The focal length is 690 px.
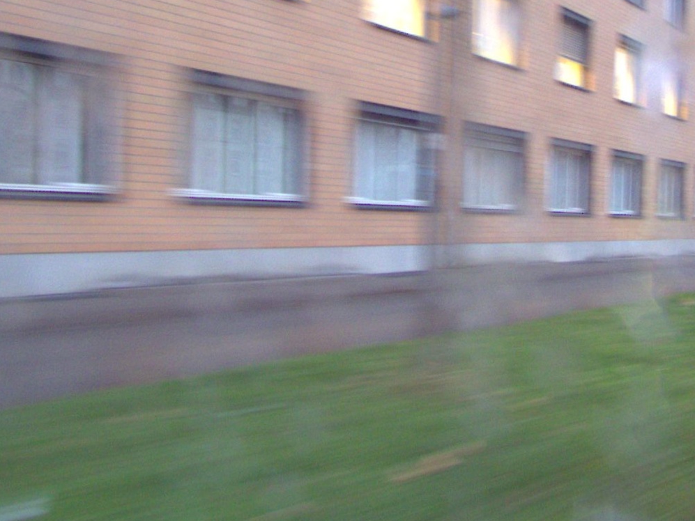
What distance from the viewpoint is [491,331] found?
7392mm

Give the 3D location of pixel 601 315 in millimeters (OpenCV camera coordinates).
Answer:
(3217, 660, 8727)

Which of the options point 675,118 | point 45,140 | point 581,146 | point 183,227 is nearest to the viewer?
point 45,140

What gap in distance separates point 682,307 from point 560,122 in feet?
33.5

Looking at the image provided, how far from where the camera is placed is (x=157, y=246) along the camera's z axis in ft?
34.7

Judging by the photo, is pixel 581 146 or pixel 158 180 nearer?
pixel 158 180

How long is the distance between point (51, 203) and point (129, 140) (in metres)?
1.45

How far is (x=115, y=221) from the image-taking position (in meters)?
10.1

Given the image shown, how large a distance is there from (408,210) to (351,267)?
79.2 inches

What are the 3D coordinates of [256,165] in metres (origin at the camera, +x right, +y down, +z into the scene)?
(-1.64, -1.66, 12.52)

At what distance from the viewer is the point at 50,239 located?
9475 mm

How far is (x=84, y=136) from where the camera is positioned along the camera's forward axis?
1088cm

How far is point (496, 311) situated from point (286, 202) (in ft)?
16.2

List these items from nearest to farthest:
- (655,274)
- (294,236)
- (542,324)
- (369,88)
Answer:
1. (542,324)
2. (294,236)
3. (369,88)
4. (655,274)

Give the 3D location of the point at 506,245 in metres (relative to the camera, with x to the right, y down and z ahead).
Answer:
(3.96, -0.36, 17.18)

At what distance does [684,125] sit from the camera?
24.9 m

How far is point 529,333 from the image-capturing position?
7528mm

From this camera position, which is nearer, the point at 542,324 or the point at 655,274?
the point at 542,324

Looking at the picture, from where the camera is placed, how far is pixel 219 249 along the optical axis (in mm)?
11365

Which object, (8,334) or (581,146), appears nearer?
(8,334)

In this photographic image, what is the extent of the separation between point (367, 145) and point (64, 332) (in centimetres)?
841

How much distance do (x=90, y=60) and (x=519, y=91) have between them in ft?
36.6

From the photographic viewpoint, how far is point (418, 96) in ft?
47.8
